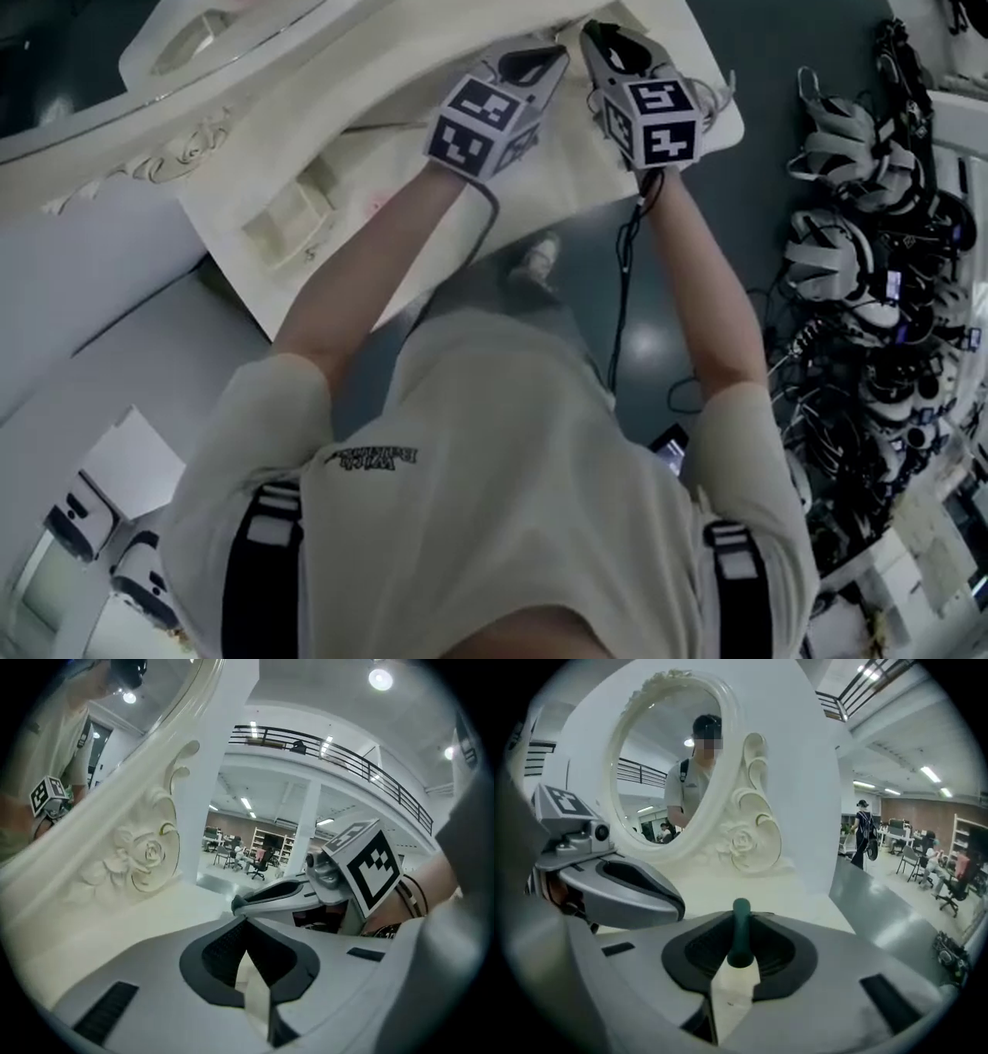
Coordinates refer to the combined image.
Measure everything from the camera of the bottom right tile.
### From the viewpoint of this shot, is the point at (780, 863) under 20 cm away? Return a boolean.
false

### If you stretched a string from the slim dark green makeup stick near (741, 929) straight to the point at (780, 863), how long would it be? Measure in cm.
19.3

### farther from camera: the point at (724, 796) or the slim dark green makeup stick near (741, 929)?
point at (724, 796)

### Compared with the point at (770, 818), is the point at (782, 850) farther from the camera? Return a boolean.
true

### which of the point at (819, 767) and the point at (659, 913) does the camera see from farther away
point at (819, 767)

### Tell me how far into the scene the point at (723, 887) sits, measured from the camera. Measure in cm.
26.3

### Between the point at (723, 887) and the point at (782, 850), how far is it? Measure in cm.
16.5

